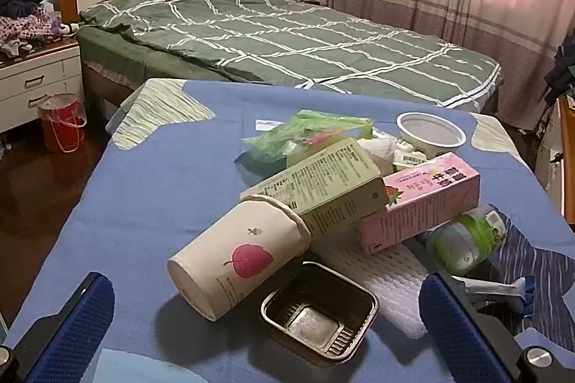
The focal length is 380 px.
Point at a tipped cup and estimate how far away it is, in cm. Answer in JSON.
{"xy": [237, 261], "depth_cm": 24.8}
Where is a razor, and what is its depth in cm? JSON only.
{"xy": [504, 292], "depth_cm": 26.3}
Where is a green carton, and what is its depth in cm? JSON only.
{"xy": [318, 188], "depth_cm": 30.4}
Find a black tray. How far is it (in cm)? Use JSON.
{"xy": [317, 314], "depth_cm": 27.8}
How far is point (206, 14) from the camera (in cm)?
212.7
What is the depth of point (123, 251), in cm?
31.4
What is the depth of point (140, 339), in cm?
24.4
